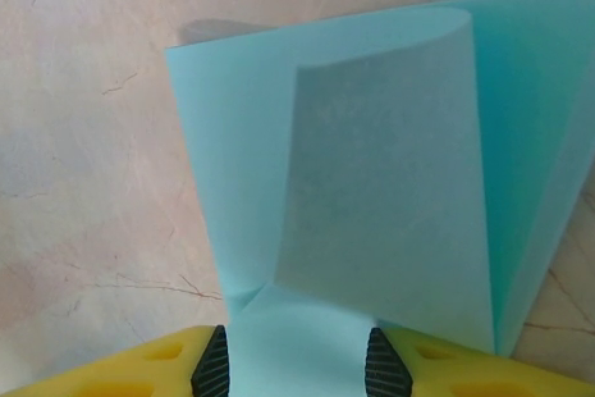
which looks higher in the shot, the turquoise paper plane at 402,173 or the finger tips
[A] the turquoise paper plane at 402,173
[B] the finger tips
[A] the turquoise paper plane at 402,173

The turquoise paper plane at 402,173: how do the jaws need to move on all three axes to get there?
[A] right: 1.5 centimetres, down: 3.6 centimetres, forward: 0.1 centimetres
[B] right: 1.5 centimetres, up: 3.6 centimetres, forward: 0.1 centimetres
[B] right: 1.5 centimetres, up: 3.6 centimetres, forward: 0.1 centimetres

